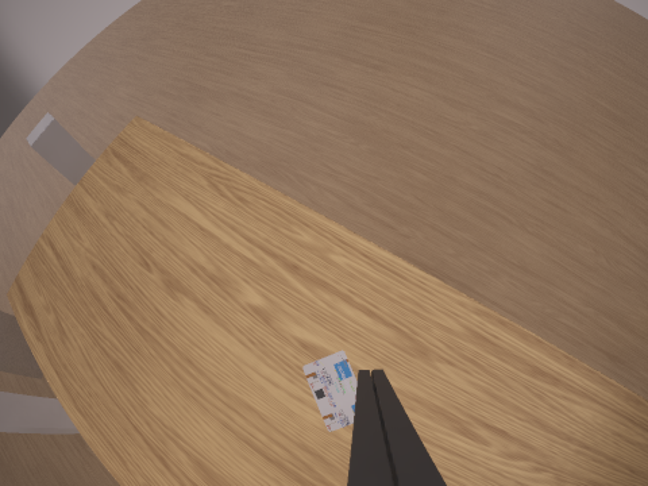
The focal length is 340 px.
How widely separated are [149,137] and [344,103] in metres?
1.298

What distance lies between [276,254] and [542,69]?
2.183m

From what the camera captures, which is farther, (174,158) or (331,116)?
(331,116)

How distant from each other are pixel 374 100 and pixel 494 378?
5.307ft

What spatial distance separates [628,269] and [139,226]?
179.1 centimetres

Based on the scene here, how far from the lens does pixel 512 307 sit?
1.153 m

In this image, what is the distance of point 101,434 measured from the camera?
0.380m

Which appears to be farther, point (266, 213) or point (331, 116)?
point (331, 116)

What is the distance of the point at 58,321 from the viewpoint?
18.41 inches

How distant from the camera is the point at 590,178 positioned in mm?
1306

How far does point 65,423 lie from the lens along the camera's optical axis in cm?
105.9

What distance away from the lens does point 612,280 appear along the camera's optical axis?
1.101 meters

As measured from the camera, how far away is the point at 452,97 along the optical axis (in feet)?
5.309

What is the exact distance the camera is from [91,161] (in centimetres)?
154.1

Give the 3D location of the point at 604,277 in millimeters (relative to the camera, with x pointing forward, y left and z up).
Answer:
(1114, -1209, -151)

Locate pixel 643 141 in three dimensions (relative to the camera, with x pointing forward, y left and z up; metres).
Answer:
(1.341, -1.924, 0.627)

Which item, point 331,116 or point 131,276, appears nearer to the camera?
point 131,276
